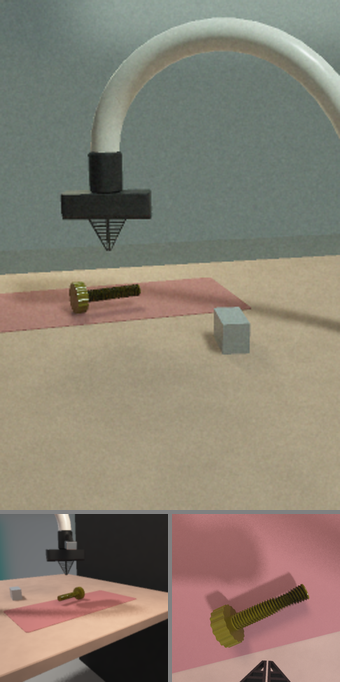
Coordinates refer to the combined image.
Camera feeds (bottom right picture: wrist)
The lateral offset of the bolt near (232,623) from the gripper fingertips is 4.1 centimeters to the left.
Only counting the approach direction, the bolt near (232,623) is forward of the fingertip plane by 6.3 centimeters.
